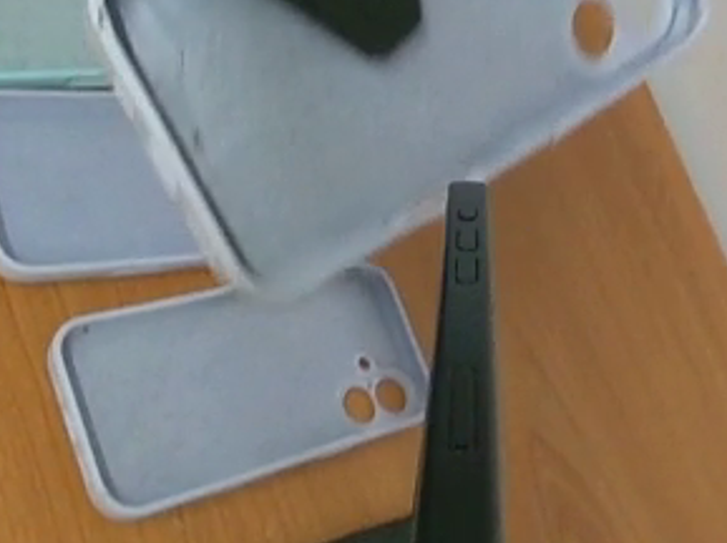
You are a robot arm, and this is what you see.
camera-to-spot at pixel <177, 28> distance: 19.8 centimeters
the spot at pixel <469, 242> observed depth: 15.2 centimeters
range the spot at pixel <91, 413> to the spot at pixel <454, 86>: 20.4 centimeters
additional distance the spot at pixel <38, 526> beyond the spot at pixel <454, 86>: 11.9 centimeters
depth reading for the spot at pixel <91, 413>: 36.2 centimeters
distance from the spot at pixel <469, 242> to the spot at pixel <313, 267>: 6.0 centimeters
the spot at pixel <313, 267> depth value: 20.6 centimeters
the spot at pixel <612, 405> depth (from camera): 49.3 centimeters
